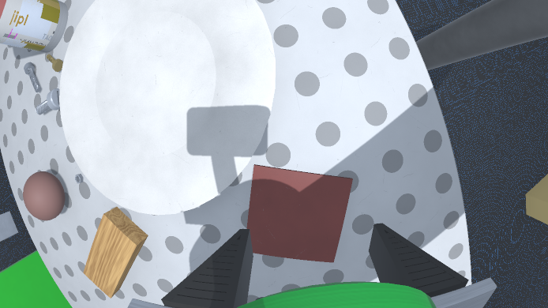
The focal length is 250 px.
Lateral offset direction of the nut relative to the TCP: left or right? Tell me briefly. Left, no doubt.
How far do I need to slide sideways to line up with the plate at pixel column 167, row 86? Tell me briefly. My estimate is 114 mm left.
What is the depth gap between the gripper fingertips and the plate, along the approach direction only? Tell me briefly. Still 113 mm.
